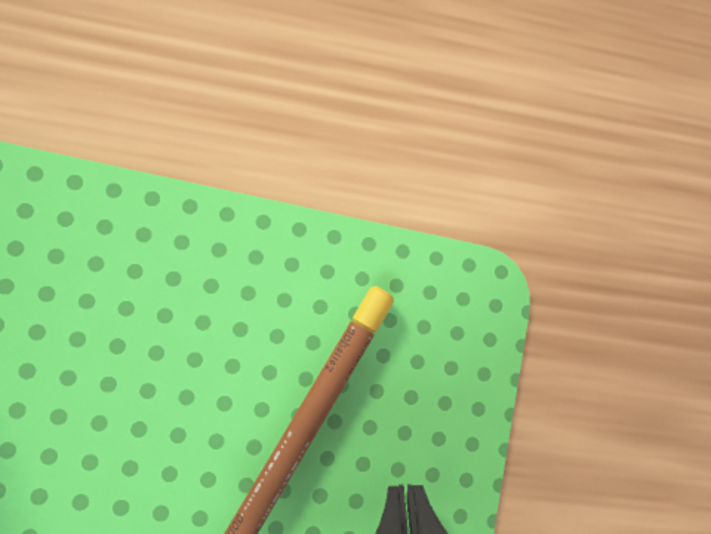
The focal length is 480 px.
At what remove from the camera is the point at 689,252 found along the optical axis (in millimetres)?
159

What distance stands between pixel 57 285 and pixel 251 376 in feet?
0.193

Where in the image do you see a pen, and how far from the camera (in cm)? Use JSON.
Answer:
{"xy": [311, 414], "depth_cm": 13.3}

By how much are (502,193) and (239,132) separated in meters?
0.084

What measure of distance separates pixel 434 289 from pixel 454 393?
3.2cm

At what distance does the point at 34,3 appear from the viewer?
0.142 metres

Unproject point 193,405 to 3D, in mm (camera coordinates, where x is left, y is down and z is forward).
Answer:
(46, 39, 138)

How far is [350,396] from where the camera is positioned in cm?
14.3

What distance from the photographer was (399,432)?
14.4 centimetres

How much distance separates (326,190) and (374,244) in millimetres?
22

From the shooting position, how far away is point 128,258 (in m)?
0.139

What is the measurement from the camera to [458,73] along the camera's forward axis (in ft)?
0.507

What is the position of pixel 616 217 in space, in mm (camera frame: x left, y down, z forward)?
(-86, -16, 157)

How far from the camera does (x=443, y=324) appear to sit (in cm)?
14.7

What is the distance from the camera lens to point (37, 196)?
137mm
